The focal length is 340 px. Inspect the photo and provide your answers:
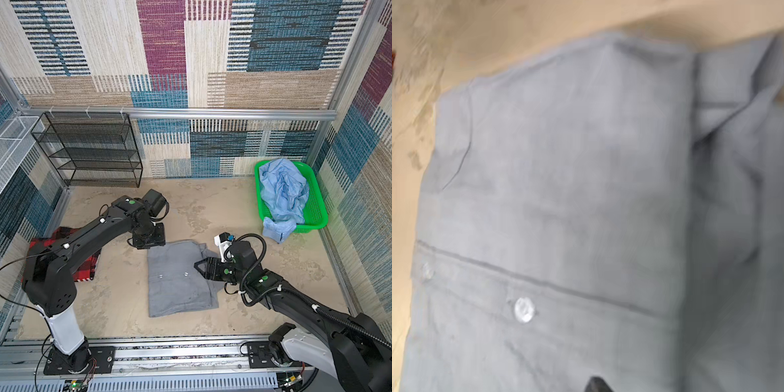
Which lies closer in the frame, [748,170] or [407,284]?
[748,170]

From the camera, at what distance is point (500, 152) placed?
0.648 feet

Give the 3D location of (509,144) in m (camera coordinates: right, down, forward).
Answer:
(-0.046, -0.028, 0.194)

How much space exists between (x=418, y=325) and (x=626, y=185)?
0.192 m

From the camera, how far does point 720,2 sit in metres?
0.202

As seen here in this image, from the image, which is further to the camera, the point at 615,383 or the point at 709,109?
the point at 709,109

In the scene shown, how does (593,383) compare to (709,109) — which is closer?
(593,383)

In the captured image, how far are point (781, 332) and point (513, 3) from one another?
0.925 ft

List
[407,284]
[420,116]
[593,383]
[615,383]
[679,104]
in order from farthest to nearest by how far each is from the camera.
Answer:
[420,116], [407,284], [679,104], [615,383], [593,383]

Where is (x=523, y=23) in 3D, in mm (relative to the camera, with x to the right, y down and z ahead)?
(-54, -133, 281)

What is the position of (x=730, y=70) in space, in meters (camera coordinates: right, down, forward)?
(0.059, -0.052, 0.179)

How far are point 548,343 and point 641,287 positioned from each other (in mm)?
55

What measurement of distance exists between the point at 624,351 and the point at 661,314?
0.021 meters

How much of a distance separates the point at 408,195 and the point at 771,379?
32.1cm

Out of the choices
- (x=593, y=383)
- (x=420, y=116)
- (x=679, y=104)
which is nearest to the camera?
(x=593, y=383)

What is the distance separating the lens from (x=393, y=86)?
39.8 centimetres

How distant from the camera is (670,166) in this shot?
0.164 m

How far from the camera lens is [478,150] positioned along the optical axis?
209 mm

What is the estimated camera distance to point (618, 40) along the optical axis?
0.571 ft

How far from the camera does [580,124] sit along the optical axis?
0.582ft

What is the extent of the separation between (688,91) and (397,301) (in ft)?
1.011

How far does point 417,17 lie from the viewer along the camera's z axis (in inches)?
15.53

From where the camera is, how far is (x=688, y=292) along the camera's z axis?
16.9cm
